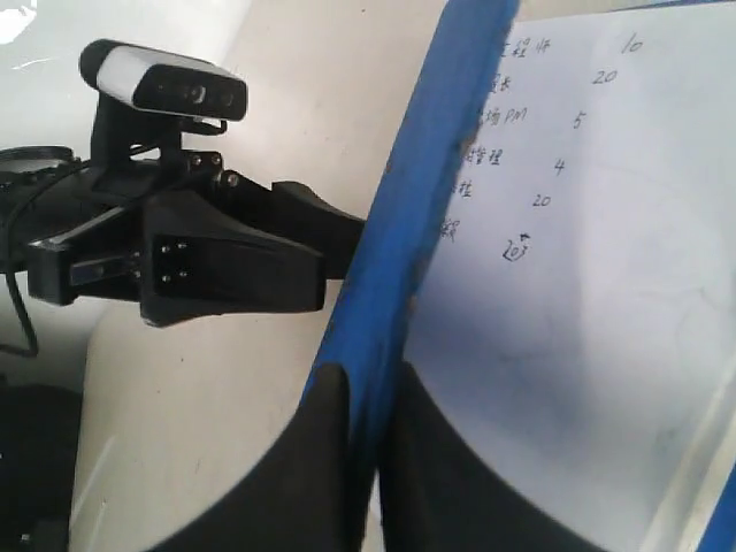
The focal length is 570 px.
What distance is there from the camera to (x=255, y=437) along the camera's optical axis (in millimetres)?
316

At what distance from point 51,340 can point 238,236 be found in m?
0.785

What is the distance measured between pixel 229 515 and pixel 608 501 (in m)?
0.095

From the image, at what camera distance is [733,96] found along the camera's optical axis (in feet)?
0.448

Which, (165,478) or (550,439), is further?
(165,478)

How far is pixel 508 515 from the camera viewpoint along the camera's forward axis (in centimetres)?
6.5

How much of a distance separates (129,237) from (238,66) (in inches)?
22.62

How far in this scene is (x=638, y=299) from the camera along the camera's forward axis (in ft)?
0.447

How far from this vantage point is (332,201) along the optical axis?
1.140 ft

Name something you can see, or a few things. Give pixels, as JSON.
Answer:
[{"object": "white pages", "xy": [597, 288]}]

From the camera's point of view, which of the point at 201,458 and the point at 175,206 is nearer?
the point at 175,206

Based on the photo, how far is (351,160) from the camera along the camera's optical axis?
34.8 cm

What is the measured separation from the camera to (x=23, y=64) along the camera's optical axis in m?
0.700

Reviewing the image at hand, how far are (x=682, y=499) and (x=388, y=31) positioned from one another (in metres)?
0.331

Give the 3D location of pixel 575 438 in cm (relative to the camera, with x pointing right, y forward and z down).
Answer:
(4.9, 13.5, 4.4)

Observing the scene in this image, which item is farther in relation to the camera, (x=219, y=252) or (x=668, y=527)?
(x=219, y=252)

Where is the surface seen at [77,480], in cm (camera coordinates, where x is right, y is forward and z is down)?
(-31.0, 61.5, 24.5)

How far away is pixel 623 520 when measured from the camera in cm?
12.5
